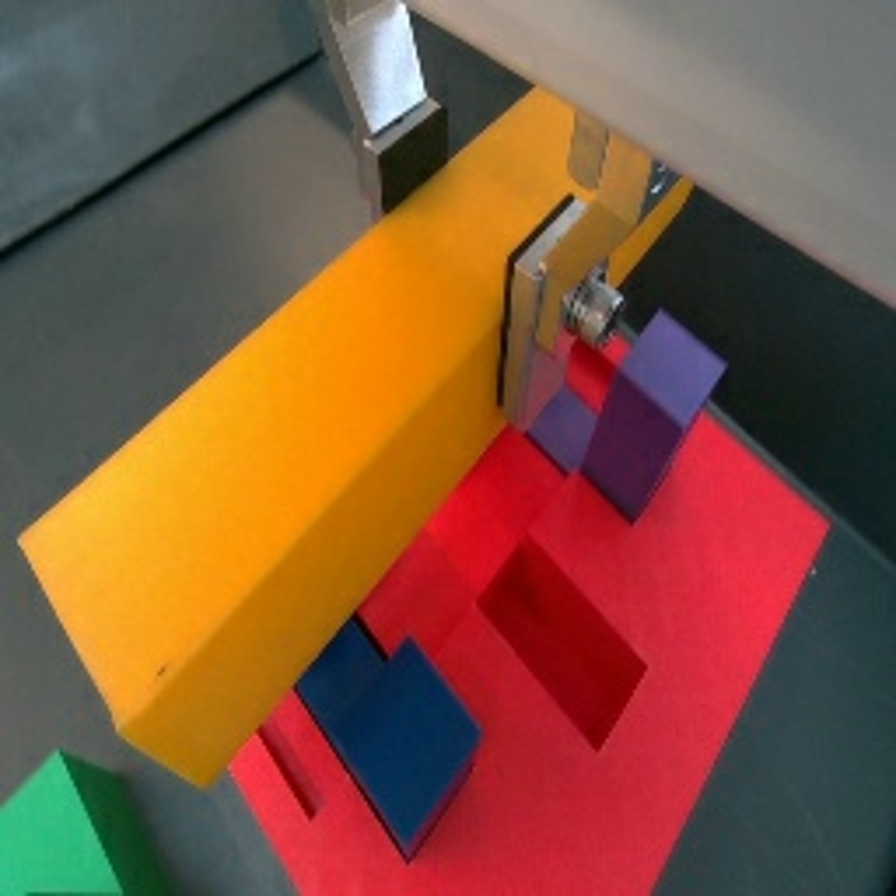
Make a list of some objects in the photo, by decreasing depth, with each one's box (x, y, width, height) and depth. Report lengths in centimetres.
- purple block: [528, 388, 67, 84], 26.9 cm
- red board with slots: [231, 416, 595, 480], 23.9 cm
- blue block: [294, 620, 91, 118], 21.8 cm
- purple block: [581, 312, 143, 210], 20.2 cm
- green block: [0, 752, 172, 144], 19.4 cm
- blue block: [332, 640, 148, 218], 14.3 cm

